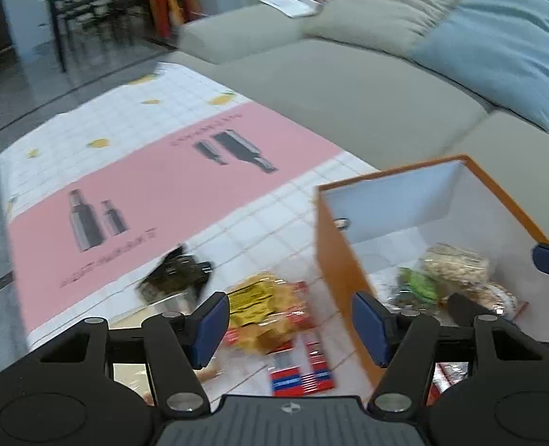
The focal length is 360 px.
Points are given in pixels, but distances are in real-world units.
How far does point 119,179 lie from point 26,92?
270.3 cm

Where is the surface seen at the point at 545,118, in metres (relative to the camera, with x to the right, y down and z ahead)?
(0.586, -0.223, 0.578)

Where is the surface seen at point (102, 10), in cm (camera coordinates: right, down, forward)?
(-189.1, -226.9, 301.1)

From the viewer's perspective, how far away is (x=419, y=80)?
766 millimetres

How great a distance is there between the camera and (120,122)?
2.474ft

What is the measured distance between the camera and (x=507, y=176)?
1.691 ft

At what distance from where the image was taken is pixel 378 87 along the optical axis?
0.755m

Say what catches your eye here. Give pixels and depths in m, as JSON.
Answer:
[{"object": "desk", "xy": [155, 182], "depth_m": 0.577}, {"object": "grey sofa", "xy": [360, 97], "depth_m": 0.731}, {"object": "yellow packet", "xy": [262, 308], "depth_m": 0.358}, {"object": "orange box", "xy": [338, 263], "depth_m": 0.344}]

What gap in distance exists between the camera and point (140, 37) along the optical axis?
2857 millimetres

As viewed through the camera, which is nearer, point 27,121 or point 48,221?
point 48,221

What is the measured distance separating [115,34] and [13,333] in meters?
3.238

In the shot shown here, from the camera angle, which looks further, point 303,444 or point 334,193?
point 334,193

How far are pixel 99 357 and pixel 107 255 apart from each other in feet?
1.451

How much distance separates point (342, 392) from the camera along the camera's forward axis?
0.320 meters

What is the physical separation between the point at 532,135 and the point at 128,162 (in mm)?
824

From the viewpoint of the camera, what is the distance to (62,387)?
0.059 meters

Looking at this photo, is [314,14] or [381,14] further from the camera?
[314,14]

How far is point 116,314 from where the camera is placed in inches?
15.77
